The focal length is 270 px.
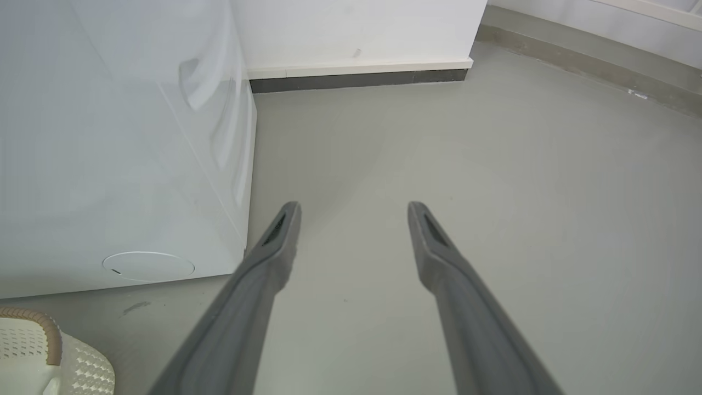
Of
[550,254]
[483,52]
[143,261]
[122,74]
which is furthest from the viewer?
[483,52]

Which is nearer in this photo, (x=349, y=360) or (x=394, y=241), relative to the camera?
(x=349, y=360)

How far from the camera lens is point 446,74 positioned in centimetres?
87.6

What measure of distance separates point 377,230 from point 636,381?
0.474 meters

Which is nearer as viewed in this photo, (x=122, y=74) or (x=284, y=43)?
(x=122, y=74)

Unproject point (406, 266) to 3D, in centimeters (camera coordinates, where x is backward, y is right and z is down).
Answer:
(-49.8, 10.4, 13.3)

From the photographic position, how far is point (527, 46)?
41.36 inches

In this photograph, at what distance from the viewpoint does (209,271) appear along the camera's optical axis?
1.400ft

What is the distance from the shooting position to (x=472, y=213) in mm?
576

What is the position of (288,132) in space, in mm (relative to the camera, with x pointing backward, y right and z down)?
(-728, -165, -166)

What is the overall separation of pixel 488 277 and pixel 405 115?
49.0 centimetres

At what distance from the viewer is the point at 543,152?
70.3 cm

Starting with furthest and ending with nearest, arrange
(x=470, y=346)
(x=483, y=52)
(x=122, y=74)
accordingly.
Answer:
(x=483, y=52), (x=122, y=74), (x=470, y=346)

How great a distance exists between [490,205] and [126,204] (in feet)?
2.046

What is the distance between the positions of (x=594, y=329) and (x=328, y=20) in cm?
88.2

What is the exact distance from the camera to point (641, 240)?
0.544 m

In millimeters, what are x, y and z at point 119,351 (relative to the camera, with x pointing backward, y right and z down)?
(-393, -349, 238)

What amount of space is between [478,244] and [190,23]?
584 millimetres

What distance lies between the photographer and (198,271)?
42.0cm

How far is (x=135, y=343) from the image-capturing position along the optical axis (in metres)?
0.401

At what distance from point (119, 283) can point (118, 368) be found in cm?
12.3

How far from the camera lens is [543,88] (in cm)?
90.1
